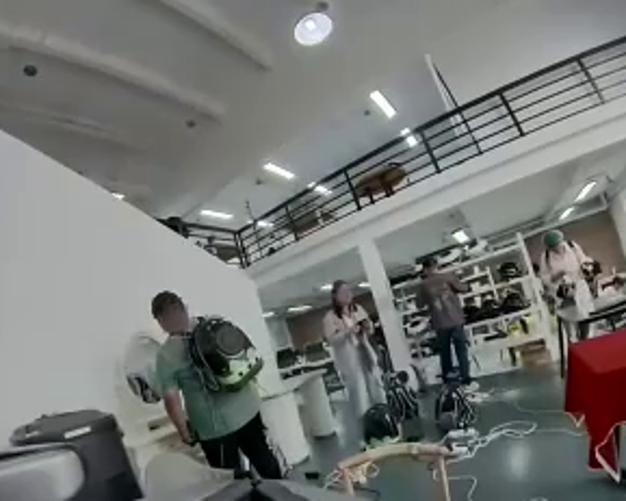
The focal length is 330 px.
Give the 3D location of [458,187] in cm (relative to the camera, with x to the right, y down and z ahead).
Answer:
(200.2, -90.2, 455.2)

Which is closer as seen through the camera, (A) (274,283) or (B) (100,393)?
(B) (100,393)

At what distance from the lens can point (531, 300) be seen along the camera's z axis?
4.175 m

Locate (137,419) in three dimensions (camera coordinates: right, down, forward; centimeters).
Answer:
(-132.1, 125.8, 202.9)

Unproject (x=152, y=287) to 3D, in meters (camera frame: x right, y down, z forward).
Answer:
(-1.462, 0.301, 2.765)

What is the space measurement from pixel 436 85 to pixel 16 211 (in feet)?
23.219

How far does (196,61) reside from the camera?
555.2cm

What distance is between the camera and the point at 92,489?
102.7 cm

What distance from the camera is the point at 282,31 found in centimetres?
558.2

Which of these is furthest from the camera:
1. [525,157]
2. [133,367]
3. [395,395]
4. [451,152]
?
[451,152]

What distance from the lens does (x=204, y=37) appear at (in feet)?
17.015

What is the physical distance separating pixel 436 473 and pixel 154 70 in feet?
22.267

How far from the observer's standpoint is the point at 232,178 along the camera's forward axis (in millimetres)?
7668

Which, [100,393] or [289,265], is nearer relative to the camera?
[100,393]

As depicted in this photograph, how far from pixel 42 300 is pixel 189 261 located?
5.328ft

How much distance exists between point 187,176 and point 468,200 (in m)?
6.057

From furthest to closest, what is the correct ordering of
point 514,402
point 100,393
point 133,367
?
point 514,402
point 133,367
point 100,393

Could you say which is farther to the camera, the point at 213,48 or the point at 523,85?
the point at 213,48

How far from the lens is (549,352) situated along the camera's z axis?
3.890m

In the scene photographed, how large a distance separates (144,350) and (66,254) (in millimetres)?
1012

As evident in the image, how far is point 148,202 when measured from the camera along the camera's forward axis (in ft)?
25.892

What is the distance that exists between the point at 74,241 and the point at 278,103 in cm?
533.7

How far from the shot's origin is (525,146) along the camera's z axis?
4.081 m
